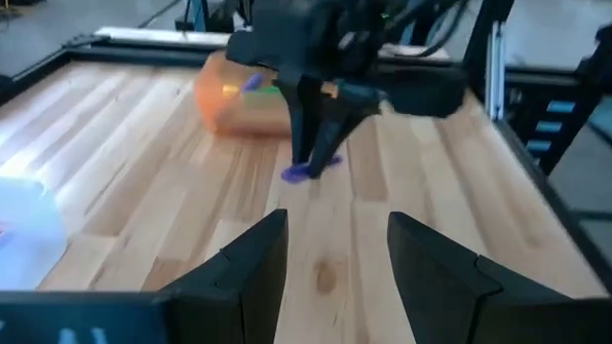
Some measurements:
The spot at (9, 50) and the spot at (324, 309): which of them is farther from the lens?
Probably the spot at (9, 50).
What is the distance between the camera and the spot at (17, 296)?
Somewhere near 0.035 m.
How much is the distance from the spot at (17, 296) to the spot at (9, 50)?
approx 3.676 m
